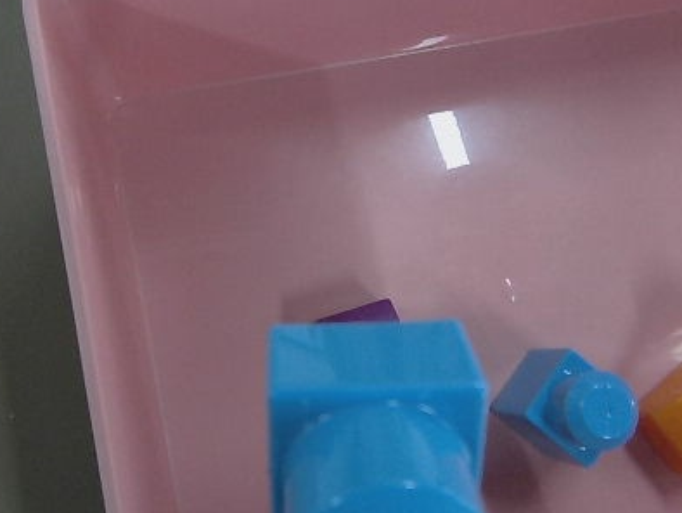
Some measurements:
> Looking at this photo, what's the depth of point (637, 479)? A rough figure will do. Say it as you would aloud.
Thirty-four centimetres.
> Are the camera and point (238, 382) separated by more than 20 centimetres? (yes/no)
Yes.
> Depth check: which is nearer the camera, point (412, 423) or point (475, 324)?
Point (412, 423).
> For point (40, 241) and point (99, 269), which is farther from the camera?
Point (40, 241).
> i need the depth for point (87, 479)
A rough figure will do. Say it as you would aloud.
Thirty-one centimetres.
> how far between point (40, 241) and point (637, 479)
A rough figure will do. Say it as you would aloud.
Twenty-six centimetres.
